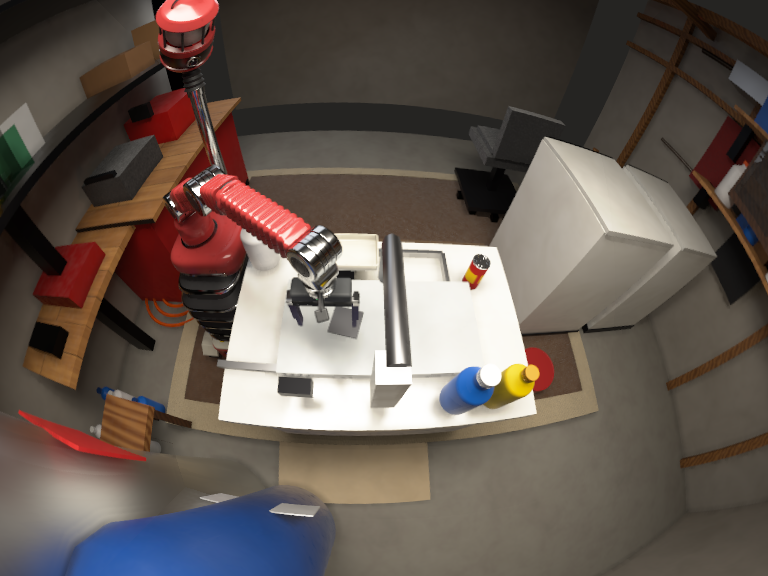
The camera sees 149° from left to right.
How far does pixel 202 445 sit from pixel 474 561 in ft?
5.479

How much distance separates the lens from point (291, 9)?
2296mm

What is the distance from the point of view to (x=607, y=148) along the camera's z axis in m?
2.423

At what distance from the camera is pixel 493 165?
192.4cm

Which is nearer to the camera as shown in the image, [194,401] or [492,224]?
[194,401]

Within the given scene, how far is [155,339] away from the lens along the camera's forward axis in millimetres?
1589

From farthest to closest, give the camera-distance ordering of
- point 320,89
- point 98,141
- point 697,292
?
1. point 320,89
2. point 697,292
3. point 98,141

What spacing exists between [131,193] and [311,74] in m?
3.127

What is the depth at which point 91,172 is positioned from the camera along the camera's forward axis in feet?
3.460

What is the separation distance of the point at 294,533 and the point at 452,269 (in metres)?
1.019

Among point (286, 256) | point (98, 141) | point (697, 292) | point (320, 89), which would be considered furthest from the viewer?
point (320, 89)

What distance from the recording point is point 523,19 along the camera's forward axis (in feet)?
7.699

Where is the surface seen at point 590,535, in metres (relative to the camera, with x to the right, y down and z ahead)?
(1.344, 1.611, 1.080)

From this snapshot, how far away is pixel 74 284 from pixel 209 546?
121.5cm

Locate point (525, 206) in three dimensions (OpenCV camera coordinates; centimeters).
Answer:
(84.5, -48.7, 157.4)

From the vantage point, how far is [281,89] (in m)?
3.268

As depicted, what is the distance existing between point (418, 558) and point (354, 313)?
57.13 inches

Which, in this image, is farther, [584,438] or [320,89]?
[320,89]

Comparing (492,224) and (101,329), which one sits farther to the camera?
(492,224)

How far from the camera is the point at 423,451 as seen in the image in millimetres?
1409

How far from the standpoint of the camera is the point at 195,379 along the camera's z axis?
4.828ft

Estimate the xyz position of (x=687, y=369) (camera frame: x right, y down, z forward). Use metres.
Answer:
(2.612, 0.701, 1.487)

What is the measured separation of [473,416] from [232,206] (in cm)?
81.6
